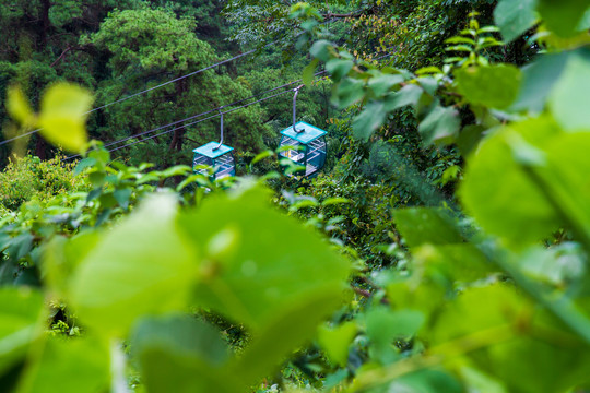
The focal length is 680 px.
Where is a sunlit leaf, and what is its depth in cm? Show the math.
Location: (66, 116)
Endpoints: (63, 83), (67, 150)
Apparent span = sqrt((67 - 63)^2 + (150 - 83)^2) = 67 px
Real span: about 5.5 cm
Distance = focal length * real span / apparent span = 680 * 5.5 / 67 = 55.8 cm
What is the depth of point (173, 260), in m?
0.550
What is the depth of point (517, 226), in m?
0.558
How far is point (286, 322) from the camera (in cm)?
55.2
